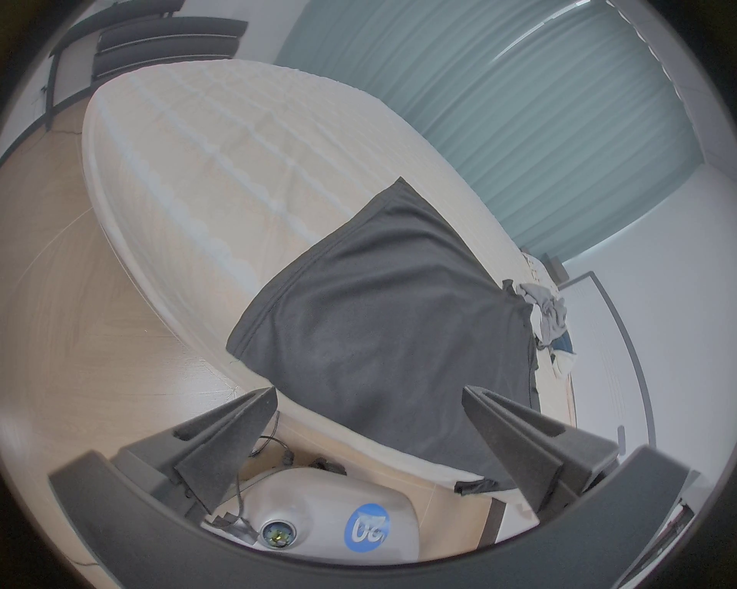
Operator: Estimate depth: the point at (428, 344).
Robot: approx. 8.5 inches
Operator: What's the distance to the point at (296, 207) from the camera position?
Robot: approx. 7.7 inches
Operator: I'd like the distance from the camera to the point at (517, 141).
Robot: approx. 39.1 inches
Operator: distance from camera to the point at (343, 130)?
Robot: approx. 14.3 inches
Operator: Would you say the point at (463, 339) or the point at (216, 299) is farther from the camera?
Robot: the point at (463, 339)
